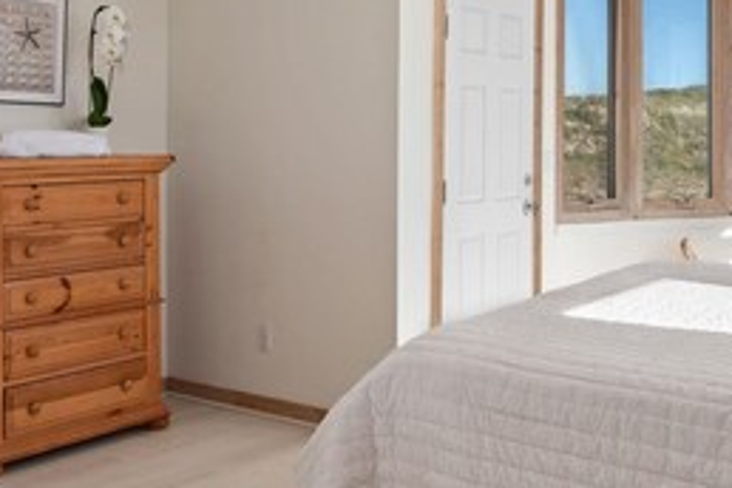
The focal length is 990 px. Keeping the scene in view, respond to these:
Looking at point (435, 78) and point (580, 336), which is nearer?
point (580, 336)

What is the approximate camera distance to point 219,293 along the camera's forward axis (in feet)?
15.8

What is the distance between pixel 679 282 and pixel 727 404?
1181 millimetres

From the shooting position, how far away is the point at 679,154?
568 cm

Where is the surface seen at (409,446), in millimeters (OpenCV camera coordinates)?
(93, 393, 2018)

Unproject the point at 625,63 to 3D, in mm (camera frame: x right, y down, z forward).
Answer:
(1490, -1028, 5508)

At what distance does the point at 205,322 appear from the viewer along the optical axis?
4901mm

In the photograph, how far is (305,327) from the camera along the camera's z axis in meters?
4.49

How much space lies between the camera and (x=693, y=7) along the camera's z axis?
5.62 m

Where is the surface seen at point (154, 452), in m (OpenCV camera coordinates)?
(-0.81, 0.80, 4.15)

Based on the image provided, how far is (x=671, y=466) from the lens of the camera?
171 cm

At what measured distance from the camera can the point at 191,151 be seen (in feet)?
16.0

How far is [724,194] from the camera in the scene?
18.6 feet

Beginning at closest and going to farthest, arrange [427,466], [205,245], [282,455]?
[427,466] < [282,455] < [205,245]

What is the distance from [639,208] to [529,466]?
13.0ft

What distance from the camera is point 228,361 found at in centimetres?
482

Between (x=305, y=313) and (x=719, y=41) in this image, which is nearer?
(x=305, y=313)

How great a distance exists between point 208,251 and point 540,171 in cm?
168

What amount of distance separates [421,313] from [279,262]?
710 millimetres

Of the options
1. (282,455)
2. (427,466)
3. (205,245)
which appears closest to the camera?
(427,466)

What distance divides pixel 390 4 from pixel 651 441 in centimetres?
272

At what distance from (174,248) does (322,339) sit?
1.02m

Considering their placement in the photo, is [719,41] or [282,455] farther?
[719,41]
